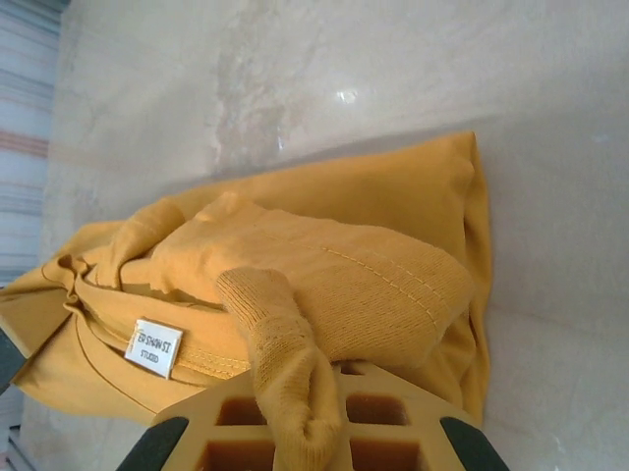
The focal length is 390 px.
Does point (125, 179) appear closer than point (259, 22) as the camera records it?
No

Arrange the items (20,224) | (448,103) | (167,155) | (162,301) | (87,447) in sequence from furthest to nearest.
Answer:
(20,224) > (87,447) > (167,155) > (448,103) > (162,301)

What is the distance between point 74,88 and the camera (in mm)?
576

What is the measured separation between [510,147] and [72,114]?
0.619 meters

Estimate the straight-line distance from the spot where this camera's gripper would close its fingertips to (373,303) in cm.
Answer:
2.2

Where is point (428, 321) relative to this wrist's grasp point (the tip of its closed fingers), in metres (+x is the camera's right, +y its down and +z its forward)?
(0.028, -0.012, 0.000)

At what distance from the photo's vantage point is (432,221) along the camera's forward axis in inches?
6.04

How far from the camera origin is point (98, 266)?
20.4cm

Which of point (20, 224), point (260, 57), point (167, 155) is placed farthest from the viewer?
point (20, 224)

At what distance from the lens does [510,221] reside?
156 millimetres

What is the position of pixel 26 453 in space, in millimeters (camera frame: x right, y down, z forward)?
(-415, 321, 559)

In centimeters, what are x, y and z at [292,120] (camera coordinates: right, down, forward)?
(-1.3, -7.3, 24.9)

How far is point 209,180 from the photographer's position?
30.5cm

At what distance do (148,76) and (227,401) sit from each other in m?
0.416

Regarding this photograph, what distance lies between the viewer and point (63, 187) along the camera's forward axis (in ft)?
1.854

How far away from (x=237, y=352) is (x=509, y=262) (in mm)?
111

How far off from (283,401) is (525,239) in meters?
0.128

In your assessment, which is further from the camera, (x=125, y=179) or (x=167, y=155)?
(x=125, y=179)

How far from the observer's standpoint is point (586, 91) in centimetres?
14.3

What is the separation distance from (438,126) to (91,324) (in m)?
0.204

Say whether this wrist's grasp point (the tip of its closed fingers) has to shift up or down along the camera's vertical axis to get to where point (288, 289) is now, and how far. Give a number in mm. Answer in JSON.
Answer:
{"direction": "up", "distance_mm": 20}

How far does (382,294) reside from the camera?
9.6 cm

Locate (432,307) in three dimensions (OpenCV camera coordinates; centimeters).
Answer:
(3.0, 1.9, 9.6)

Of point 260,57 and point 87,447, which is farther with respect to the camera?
point 87,447

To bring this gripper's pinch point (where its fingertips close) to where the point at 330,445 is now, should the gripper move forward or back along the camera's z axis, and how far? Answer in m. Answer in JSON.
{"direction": "back", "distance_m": 0.038}

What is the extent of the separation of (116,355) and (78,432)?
353mm

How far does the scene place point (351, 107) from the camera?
21.7 cm
